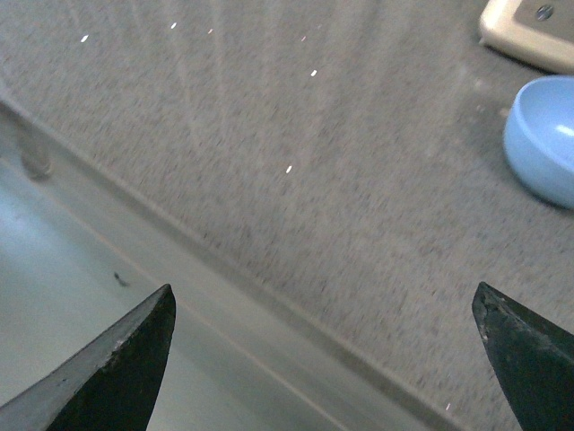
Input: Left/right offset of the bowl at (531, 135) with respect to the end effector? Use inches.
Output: right 7.0 inches
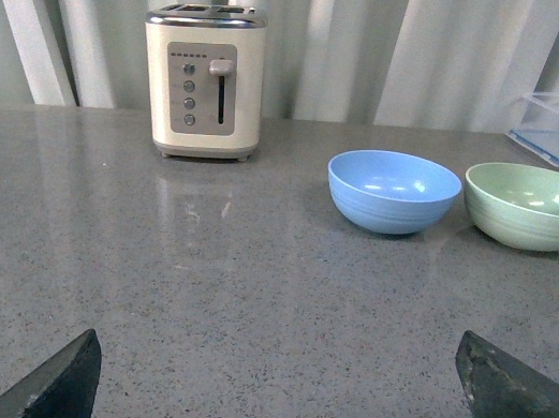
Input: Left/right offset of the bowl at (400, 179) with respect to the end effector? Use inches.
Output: right 7.1 inches
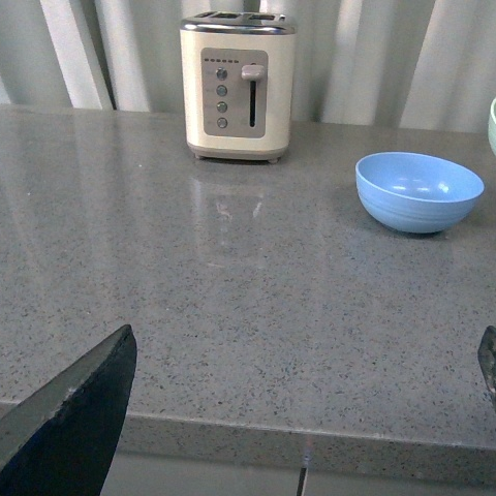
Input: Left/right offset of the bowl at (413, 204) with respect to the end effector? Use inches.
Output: right 5.2 inches
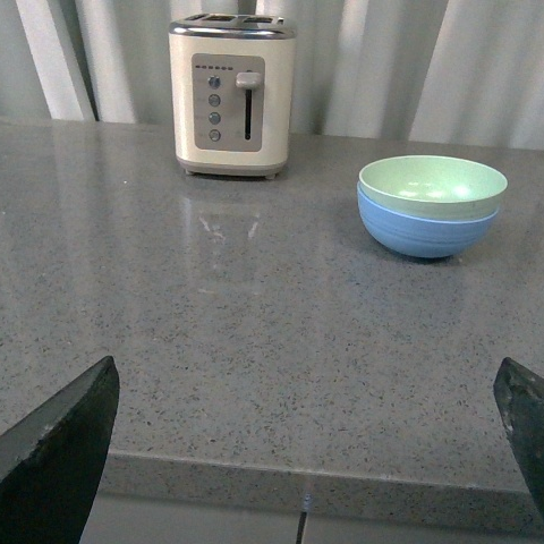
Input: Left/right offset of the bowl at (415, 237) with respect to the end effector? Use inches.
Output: right 5.1 inches
